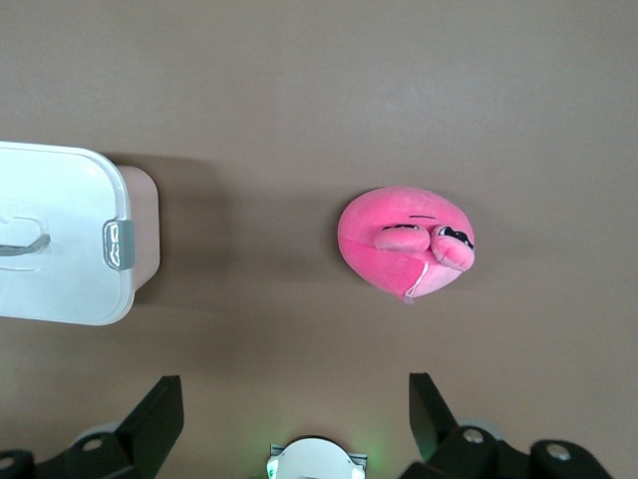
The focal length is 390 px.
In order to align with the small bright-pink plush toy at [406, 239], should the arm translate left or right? For the small bright-pink plush toy at [406, 239], it's right.
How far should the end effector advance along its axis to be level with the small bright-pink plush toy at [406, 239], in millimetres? The small bright-pink plush toy at [406, 239] is 263mm ahead.
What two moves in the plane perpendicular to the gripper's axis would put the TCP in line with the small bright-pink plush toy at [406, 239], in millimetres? The in-plane displacement from the gripper axis to the small bright-pink plush toy at [406, 239] amounts to 106mm right and 31mm up.
